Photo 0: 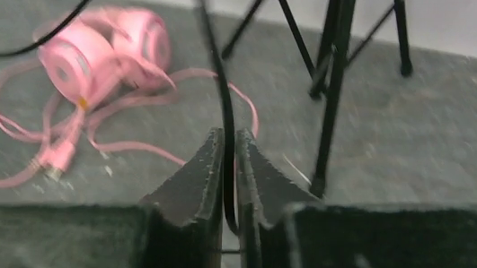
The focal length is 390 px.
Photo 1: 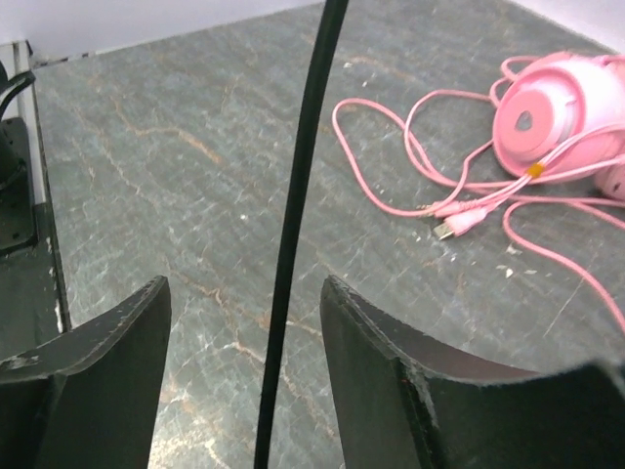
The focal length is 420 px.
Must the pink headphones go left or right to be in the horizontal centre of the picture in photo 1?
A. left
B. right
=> A
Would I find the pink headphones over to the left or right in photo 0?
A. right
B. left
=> B
